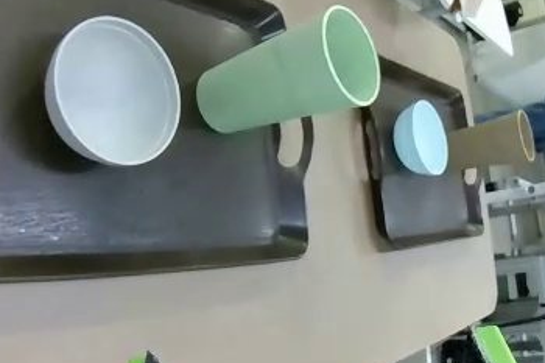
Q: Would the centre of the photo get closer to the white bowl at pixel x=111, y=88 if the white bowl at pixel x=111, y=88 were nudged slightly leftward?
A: no
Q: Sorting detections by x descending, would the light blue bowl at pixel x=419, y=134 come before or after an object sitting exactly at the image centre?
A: before
